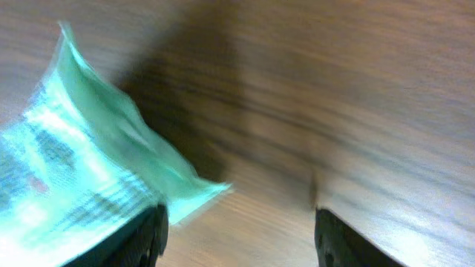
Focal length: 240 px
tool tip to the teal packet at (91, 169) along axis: 10 mm
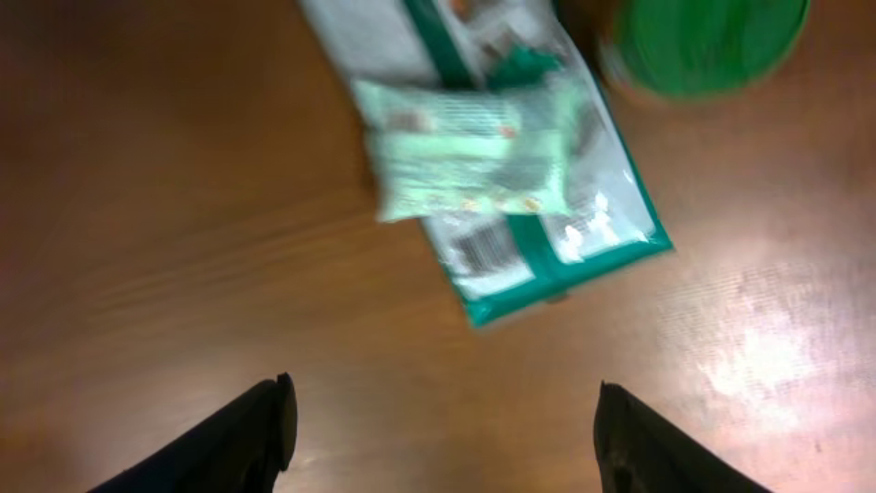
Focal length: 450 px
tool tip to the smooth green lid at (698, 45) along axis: 134 mm
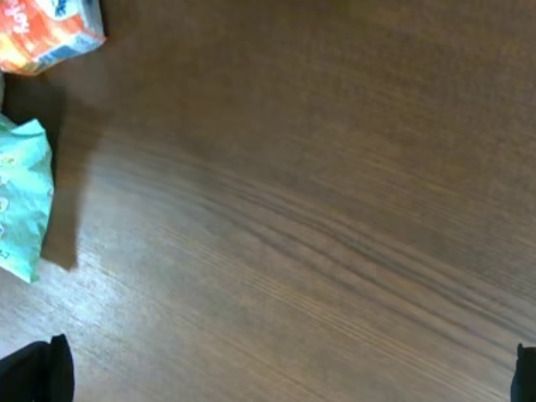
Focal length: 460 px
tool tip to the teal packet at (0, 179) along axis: 201 mm
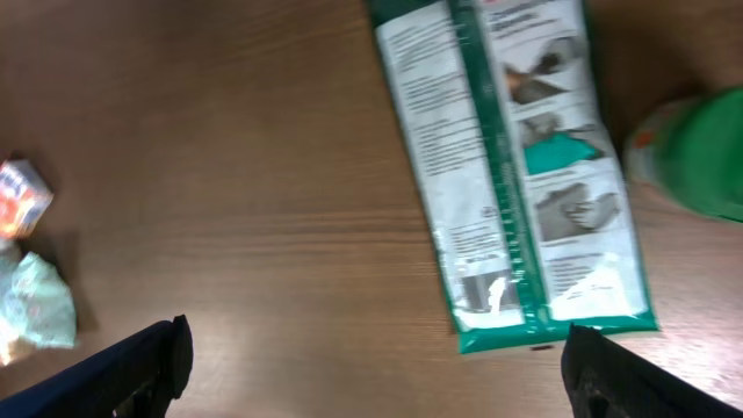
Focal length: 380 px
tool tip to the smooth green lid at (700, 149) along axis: 104 mm
